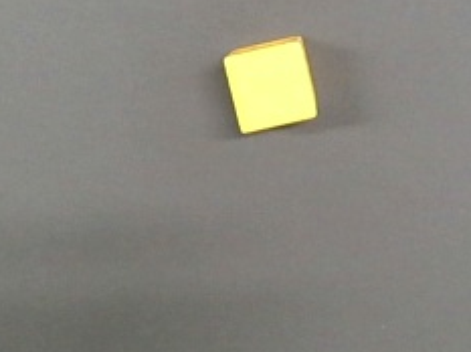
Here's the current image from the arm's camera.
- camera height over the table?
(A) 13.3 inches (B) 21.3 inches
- B
